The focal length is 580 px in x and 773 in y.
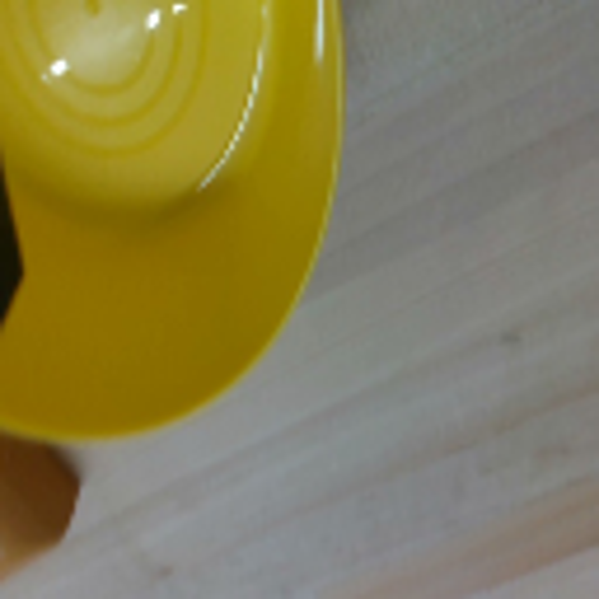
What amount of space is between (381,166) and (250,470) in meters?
0.098

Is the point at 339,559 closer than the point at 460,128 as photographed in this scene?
No

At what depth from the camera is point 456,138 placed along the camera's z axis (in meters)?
0.161

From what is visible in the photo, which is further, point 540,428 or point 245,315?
point 540,428

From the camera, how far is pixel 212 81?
0.492 feet

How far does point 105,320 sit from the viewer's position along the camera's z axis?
149 millimetres

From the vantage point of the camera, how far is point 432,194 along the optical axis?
168 mm

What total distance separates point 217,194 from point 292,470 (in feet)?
0.297

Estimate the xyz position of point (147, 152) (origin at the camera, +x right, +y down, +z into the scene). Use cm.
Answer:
(-4.1, -2.9, 15.7)

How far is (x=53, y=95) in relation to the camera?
152 mm

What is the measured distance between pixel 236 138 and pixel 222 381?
5.0cm

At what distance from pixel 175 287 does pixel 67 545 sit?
118 millimetres

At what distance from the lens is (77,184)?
0.157m

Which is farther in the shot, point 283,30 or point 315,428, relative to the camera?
point 315,428

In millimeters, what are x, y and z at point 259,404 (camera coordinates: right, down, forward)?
(-14, 28, 198)

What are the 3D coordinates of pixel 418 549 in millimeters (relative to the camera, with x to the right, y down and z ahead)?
(48, 76, 234)

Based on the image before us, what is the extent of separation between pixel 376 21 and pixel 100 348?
3.65 inches

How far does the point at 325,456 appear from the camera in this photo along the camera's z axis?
210mm

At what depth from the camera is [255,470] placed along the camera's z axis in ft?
0.695

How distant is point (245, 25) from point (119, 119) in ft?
0.128

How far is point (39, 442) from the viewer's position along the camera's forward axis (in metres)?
0.199
